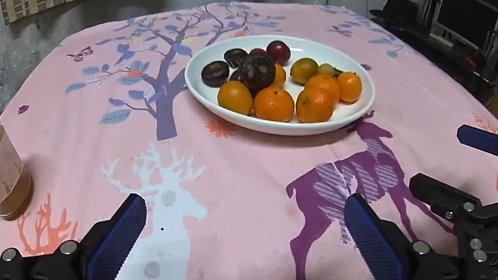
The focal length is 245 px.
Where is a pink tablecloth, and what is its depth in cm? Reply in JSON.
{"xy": [248, 185], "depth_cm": 21.4}
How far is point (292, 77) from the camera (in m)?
0.330
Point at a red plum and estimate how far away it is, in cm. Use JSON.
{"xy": [278, 53], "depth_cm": 36.4}
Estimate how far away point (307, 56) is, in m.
0.400
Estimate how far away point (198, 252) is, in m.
0.167
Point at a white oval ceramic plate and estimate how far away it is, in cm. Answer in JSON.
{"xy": [327, 53], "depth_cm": 38.4}
